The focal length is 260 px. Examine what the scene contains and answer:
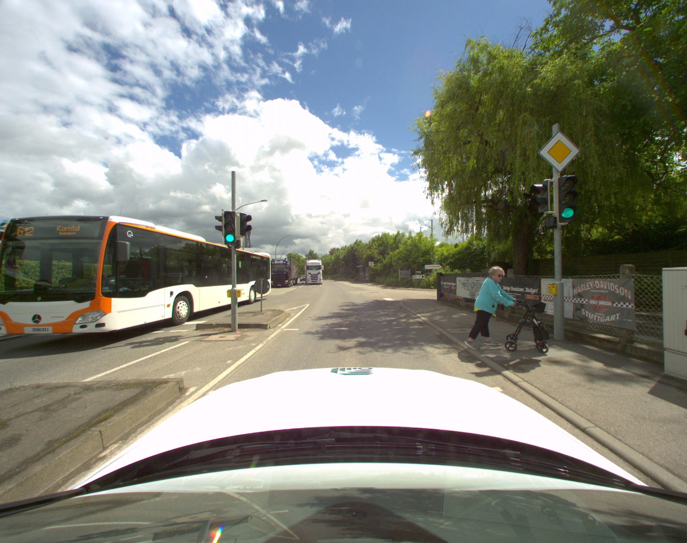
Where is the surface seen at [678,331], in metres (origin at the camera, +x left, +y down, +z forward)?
(-4.10, 0.75, 3.20)

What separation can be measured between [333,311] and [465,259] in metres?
25.8

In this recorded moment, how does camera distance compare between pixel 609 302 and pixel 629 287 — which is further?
pixel 609 302

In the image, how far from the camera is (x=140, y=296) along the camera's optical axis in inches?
258

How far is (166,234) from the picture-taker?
761cm

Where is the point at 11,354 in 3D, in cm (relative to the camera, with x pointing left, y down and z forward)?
(707, 174, 540)

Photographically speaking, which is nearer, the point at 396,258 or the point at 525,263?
the point at 525,263

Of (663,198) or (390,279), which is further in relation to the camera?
(390,279)

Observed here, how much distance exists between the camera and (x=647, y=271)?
10.6 m

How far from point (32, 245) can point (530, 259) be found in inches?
833

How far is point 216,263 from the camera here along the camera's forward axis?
39.8 ft

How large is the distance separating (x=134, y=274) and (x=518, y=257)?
18515mm

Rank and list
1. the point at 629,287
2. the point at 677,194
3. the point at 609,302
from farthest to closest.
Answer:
the point at 677,194
the point at 609,302
the point at 629,287

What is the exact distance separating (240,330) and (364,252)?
44932 mm

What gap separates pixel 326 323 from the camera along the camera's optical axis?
801cm

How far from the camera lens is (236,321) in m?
6.90

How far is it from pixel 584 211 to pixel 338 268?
209 feet

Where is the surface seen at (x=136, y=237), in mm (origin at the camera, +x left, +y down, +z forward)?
(5293, -790, 6438)

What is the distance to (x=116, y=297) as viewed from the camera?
234 inches

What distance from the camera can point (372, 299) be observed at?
15185mm

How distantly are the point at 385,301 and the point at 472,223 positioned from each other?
667 centimetres

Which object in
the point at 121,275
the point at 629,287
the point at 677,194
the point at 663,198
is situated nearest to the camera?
the point at 629,287

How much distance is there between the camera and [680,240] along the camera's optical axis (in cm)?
1199
